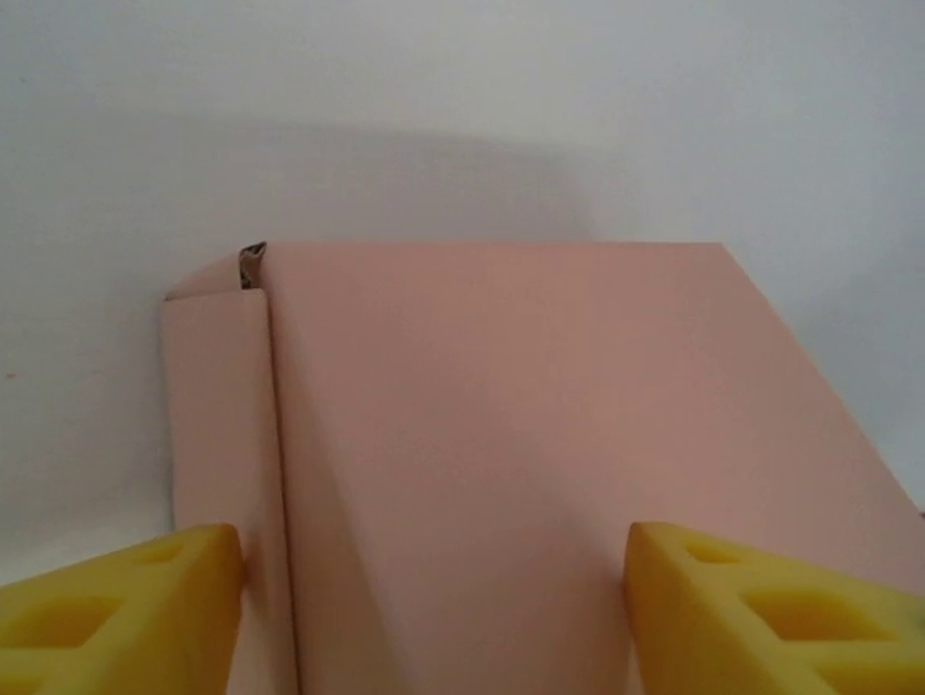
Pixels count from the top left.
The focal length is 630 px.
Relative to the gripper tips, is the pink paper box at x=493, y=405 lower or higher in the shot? Higher.
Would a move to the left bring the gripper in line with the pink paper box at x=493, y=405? No.
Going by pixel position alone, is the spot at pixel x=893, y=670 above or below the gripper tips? Below.
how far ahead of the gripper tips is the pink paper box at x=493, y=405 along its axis 1.4 cm.
